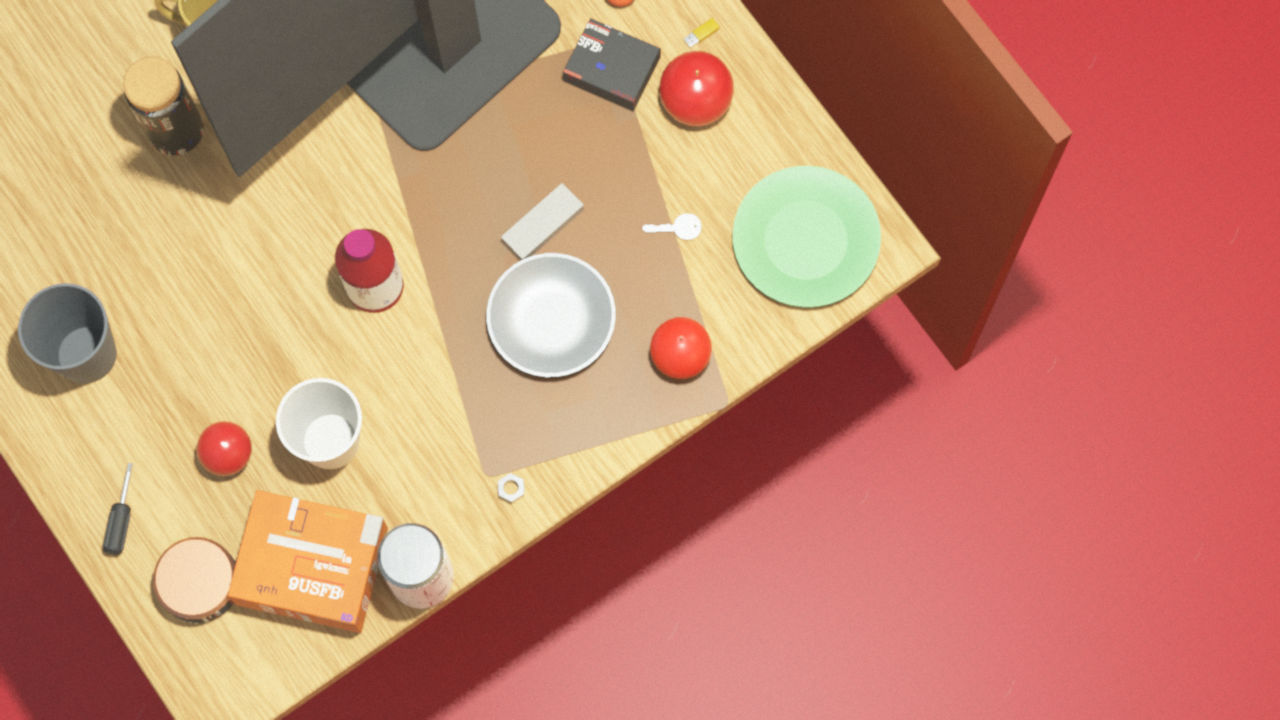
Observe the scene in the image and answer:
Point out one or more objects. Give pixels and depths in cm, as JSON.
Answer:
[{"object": "nut", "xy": [508, 480], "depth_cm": 254.3}, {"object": "ball", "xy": [224, 448], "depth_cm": 250.8}]

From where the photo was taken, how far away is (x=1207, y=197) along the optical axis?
3.335 m

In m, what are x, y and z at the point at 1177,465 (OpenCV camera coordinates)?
(0.709, 0.139, 3.236)

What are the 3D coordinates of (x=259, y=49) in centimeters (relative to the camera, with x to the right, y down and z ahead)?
(-36.0, -29.4, 232.5)

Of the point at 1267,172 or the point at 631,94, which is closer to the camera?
the point at 631,94

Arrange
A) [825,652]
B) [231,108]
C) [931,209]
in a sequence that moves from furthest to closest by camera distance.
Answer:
[825,652] > [931,209] > [231,108]

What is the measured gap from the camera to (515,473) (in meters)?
2.556

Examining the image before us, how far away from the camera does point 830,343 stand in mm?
3284

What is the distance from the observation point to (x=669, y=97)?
2.605 m

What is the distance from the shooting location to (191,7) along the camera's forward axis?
8.656ft

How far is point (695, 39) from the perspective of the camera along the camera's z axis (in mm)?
2676

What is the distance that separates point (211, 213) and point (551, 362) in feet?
1.327

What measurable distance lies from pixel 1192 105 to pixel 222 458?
5.028 feet

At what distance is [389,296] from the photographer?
2.569m

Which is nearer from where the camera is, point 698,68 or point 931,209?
point 698,68

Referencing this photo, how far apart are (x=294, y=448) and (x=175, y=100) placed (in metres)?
0.383

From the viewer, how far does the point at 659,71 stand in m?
2.674

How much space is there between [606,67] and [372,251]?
13.93 inches
